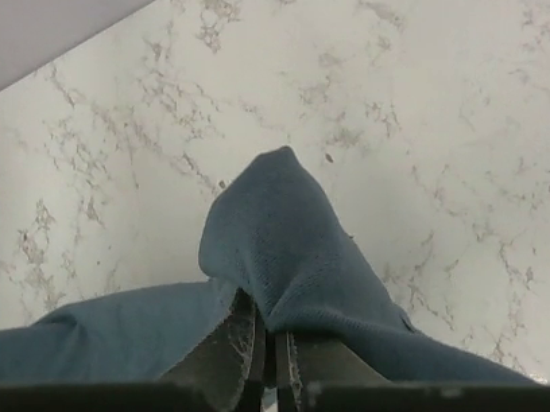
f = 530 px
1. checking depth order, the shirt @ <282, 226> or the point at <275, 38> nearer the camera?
shirt @ <282, 226>
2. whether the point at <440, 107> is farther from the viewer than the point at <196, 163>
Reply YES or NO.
NO.
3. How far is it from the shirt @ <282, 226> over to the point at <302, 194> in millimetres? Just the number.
13
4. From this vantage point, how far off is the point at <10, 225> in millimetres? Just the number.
725
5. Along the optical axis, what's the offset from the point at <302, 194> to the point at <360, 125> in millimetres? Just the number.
426
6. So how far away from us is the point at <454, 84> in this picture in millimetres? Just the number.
540
